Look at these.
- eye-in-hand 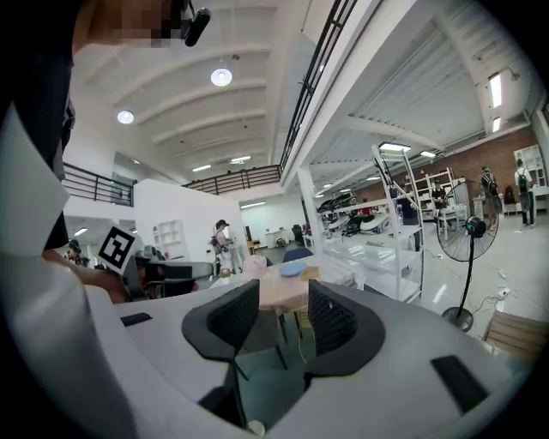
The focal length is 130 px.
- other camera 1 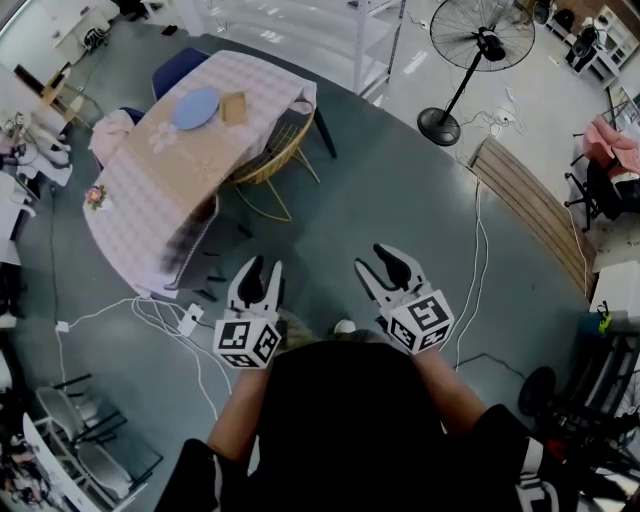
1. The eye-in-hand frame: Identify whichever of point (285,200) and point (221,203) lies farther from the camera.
point (285,200)
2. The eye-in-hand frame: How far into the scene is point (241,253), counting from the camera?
Close to 3.66m.
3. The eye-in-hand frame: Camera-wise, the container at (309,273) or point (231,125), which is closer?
I'd say the container at (309,273).
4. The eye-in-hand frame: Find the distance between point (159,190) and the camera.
Somewhere near 3.31m.
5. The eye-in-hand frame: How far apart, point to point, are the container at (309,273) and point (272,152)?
About 7.11m apart.
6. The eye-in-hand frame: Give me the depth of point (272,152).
6.74m.
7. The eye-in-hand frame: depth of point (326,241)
Estimated at 2.91m.
